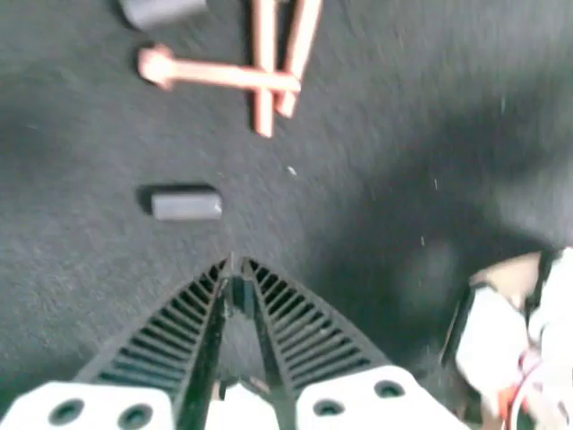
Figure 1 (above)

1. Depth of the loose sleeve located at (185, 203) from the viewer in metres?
0.222 meters
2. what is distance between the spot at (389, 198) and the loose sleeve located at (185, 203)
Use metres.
0.115 meters
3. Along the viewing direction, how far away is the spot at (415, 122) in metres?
0.223 meters
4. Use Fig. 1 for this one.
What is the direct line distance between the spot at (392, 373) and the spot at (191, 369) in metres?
0.041 meters
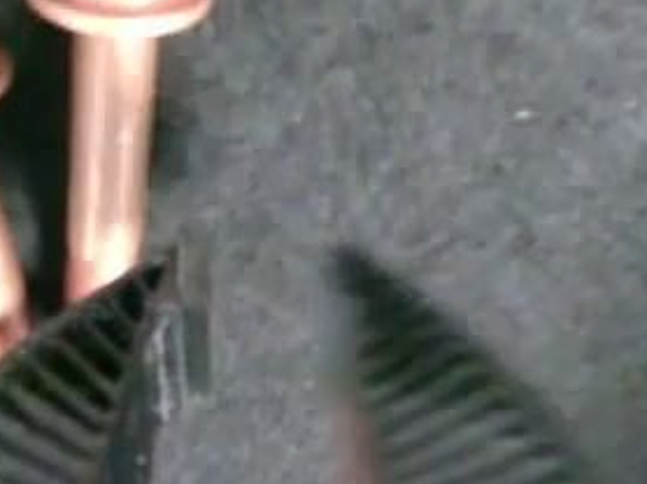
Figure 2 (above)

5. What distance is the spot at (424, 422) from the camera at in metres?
0.101 meters
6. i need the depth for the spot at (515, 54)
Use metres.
0.132 meters
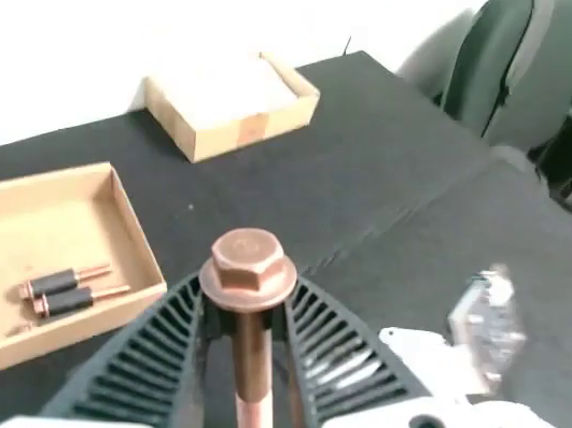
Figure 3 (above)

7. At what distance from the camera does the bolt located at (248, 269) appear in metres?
0.112 meters
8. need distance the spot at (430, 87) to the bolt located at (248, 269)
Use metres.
1.079 meters
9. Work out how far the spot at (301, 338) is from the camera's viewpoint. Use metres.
0.101 meters
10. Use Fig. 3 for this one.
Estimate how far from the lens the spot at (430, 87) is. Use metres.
1.094 meters
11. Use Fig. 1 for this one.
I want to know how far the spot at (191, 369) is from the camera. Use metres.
0.084 meters
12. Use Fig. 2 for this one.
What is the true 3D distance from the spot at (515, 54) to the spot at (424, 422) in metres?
0.053 meters
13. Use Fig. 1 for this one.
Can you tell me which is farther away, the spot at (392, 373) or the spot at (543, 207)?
the spot at (543, 207)
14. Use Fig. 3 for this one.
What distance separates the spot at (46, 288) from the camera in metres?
0.443 meters
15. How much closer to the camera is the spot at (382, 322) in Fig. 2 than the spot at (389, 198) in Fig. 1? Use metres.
0.119 meters
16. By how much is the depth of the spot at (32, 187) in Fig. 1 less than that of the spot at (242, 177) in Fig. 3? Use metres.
0.406 meters
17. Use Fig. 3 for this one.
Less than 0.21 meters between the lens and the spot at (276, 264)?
yep
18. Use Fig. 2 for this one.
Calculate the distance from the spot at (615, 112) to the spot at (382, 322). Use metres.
0.045 meters
